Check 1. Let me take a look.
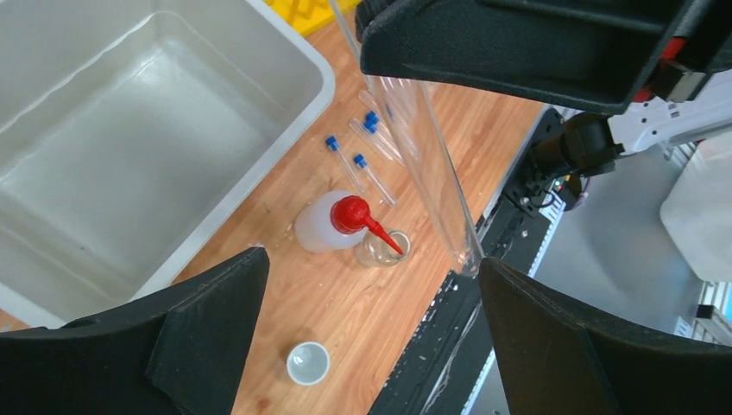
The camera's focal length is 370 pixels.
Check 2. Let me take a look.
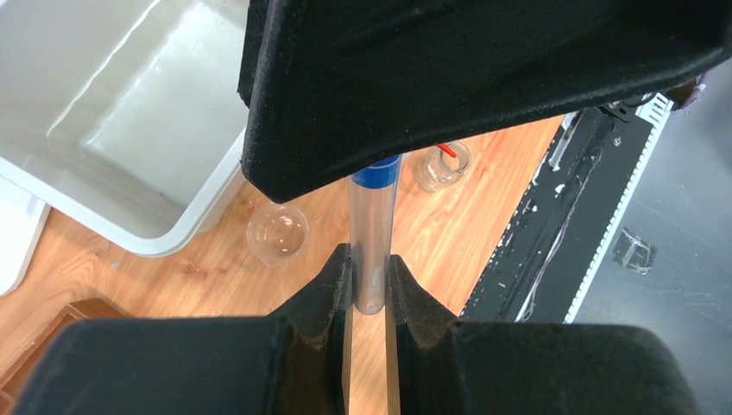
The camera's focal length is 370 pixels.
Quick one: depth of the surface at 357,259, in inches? 4.8
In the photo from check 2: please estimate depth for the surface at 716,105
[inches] 20.5
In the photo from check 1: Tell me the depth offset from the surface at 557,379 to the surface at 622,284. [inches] 22.4
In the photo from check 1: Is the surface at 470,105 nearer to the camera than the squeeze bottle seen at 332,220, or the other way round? squeeze bottle seen at 332,220
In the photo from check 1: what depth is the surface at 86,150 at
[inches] 14.7
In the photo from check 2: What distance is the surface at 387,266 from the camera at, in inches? 5.0
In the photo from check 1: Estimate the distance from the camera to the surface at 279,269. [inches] 17.1
